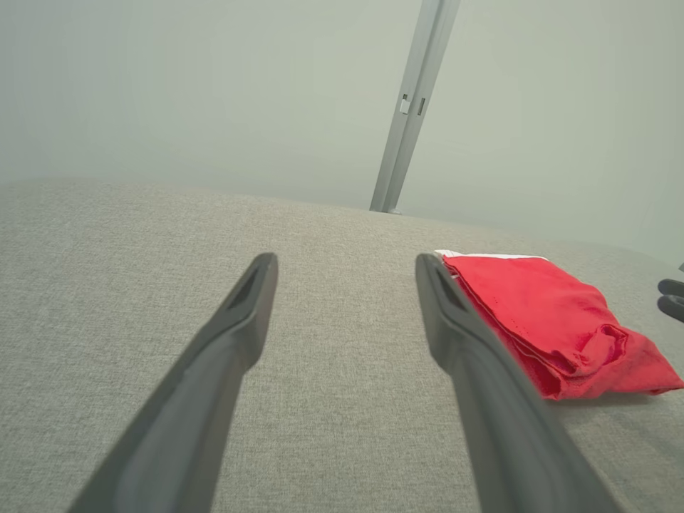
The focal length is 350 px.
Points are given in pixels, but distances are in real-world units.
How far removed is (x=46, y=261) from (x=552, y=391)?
1.294 ft

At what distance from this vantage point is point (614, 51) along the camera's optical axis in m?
0.699

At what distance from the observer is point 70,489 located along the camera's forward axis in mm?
164

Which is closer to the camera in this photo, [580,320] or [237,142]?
[580,320]

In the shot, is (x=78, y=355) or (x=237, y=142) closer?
(x=78, y=355)

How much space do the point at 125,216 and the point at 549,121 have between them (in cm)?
85.1

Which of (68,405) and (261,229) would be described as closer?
(68,405)

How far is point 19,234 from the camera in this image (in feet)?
1.003

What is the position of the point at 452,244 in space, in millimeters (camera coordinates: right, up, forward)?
(144, 17, 453)

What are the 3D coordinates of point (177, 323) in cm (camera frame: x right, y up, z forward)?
(-12.0, -4.9, 25.3)

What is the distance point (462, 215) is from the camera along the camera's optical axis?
883 mm

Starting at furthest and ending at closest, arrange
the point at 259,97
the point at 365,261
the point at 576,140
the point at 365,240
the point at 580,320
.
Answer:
the point at 576,140, the point at 259,97, the point at 365,240, the point at 365,261, the point at 580,320

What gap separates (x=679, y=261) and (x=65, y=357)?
56.87 inches

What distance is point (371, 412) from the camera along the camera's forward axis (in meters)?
0.228

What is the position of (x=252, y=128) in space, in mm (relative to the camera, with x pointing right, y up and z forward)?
(-185, 267, 709)

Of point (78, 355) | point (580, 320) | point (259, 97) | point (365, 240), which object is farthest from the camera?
point (259, 97)

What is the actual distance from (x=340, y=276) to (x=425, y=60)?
566 mm

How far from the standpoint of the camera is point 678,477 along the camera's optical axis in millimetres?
237

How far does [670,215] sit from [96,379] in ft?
4.251

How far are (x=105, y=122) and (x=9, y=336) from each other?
0.615 metres

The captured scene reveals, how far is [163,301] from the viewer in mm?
267

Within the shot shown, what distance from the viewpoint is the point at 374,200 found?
0.829m

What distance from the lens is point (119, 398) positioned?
0.202m
